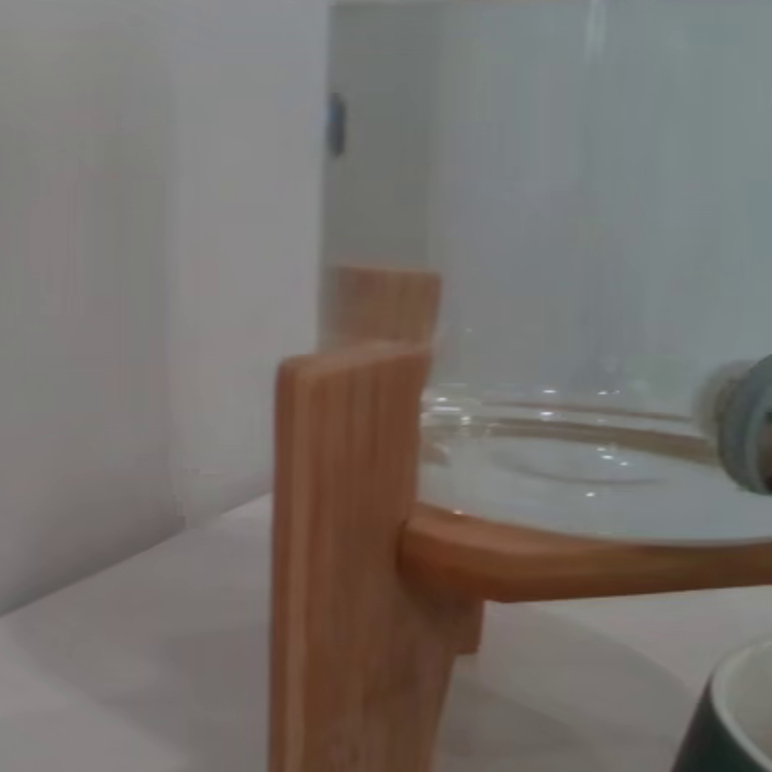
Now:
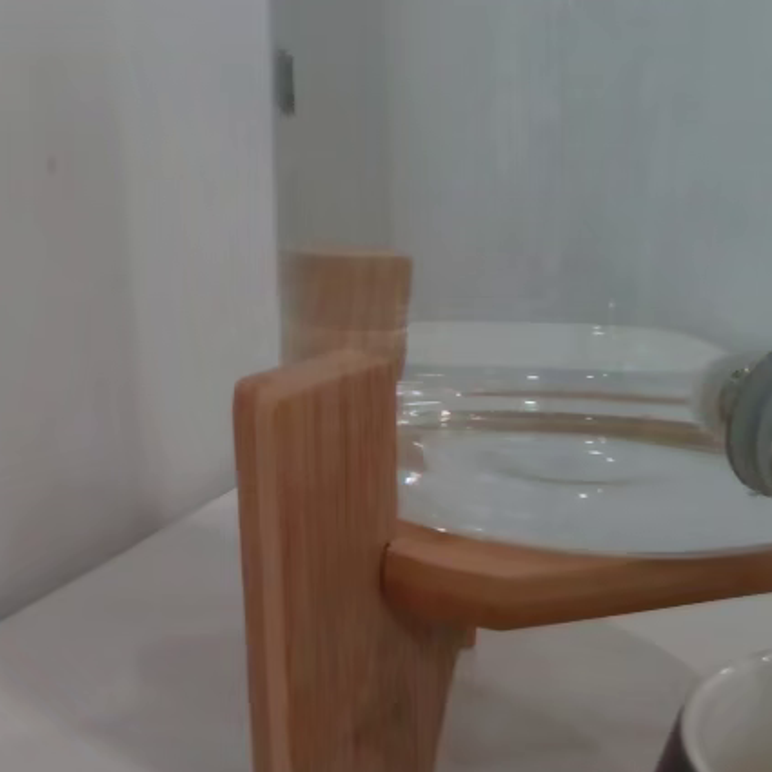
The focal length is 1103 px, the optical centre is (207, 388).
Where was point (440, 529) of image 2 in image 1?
[456, 511]
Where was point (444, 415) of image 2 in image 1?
[464, 419]
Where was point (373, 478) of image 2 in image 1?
[397, 459]
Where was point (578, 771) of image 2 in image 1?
[571, 769]
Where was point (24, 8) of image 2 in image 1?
[92, 30]
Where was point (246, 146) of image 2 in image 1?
[286, 174]
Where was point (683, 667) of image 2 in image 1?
[677, 685]
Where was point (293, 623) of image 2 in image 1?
[317, 585]
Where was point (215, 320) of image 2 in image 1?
[246, 337]
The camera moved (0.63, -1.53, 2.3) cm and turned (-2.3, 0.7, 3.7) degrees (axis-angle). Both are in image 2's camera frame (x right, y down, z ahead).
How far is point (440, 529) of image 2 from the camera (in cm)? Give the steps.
Match in image 1: (456, 511)
Lens distortion: small
Corrected for the turn = (456, 511) rotated by (2.3, -0.7, -3.7) degrees = (447, 450)
Disparity in y = 450 - 529 = -79 px
Pixels from centre = 450 - 388 = 62 px
Depth = (focal length * move down - pixels from centre * move ahead) / disparity = (1103 * (-1.53) - 62 * 2.3) / (-79) = (-1687.59 - 142.6) / (-79) = -1830.19 / (-79) = 23.2 cm
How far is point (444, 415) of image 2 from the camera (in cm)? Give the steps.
Match in image 1: (464, 419)
Lens distortion: small
Corrected for the turn = (464, 419) rotated by (2.3, -0.7, -3.7) degrees = (450, 359)
Disparity in y = 359 - 415 = -56 px
Pixels from centre = 359 - 388 = -29 px
Depth = (focal length * move down - pixels from centre * move ahead) / disparity = (1103 * (-1.53) - (-29) * 2.3) / (-56) = (-1687.59 - (-66.7)) / (-56) = -1620.89 / (-56) = 28.9 cm
